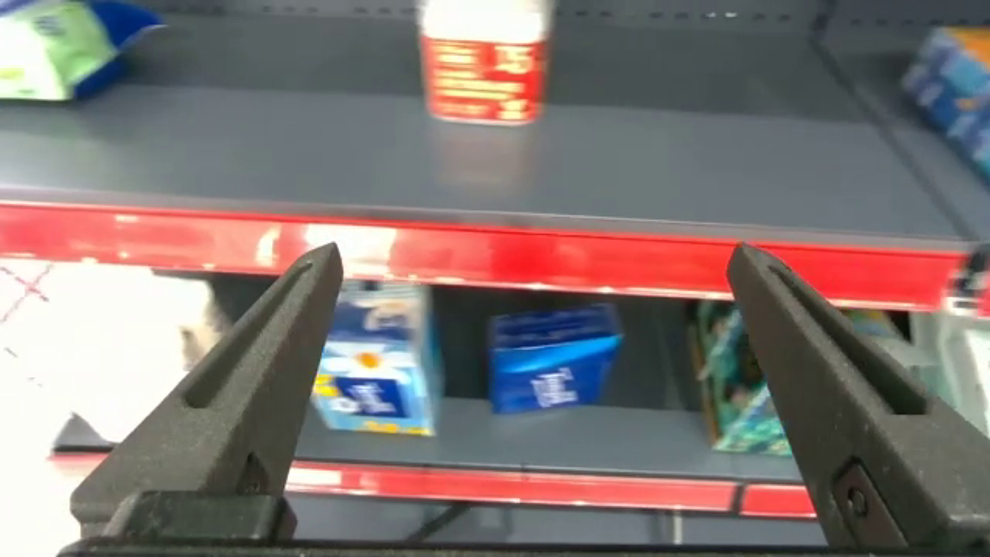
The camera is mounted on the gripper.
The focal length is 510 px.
How broad is the small blue carton at (x=554, y=347)? Answer in inches. Roughly is fine. Digits only.
6
Give me the direct distance from the wipes pack at (x=67, y=37) to the small blue carton at (x=554, y=347). Answer in inches. Roughly is fine. Digits only.
21
i need the depth for the blue-and-white tissue box at (x=379, y=376)
Answer in inches. Roughly is fine. Digits only.
22
